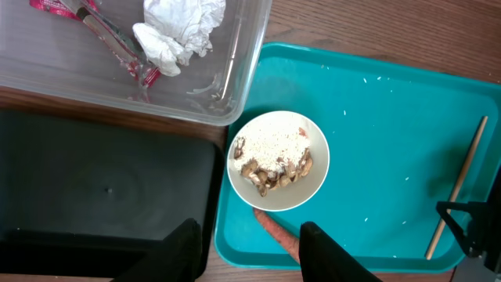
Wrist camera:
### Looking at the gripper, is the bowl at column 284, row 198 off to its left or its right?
Relative to the end effector, the bowl at column 284, row 198 falls on the right.

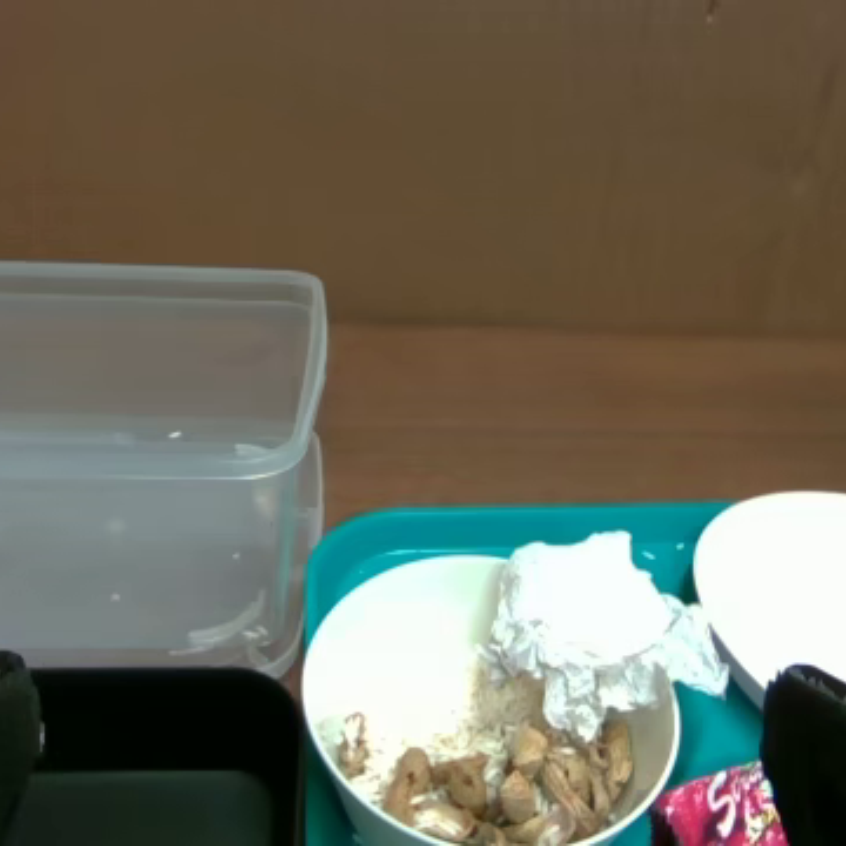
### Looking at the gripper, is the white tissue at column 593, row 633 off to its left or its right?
Relative to the end effector, the white tissue at column 593, row 633 falls on the right.

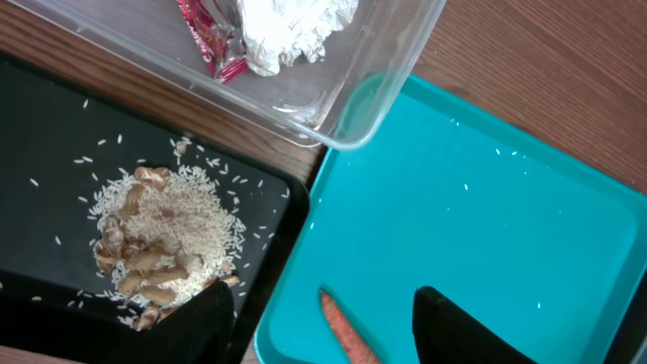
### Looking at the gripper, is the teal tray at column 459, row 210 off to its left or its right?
Relative to the end effector, the teal tray at column 459, row 210 falls on the right.

